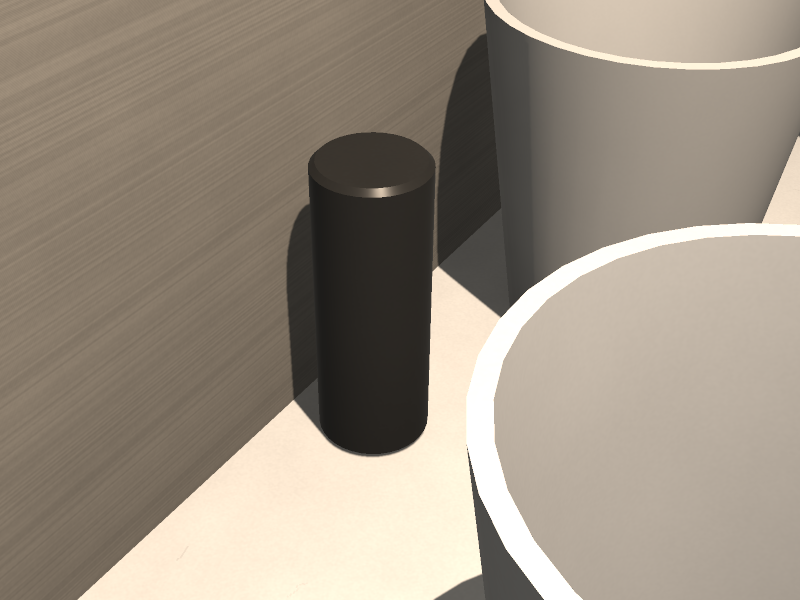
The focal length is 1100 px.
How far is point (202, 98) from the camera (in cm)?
20.0
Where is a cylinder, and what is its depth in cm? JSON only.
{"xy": [372, 288], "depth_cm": 22.2}
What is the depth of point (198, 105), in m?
0.199
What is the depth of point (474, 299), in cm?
29.9
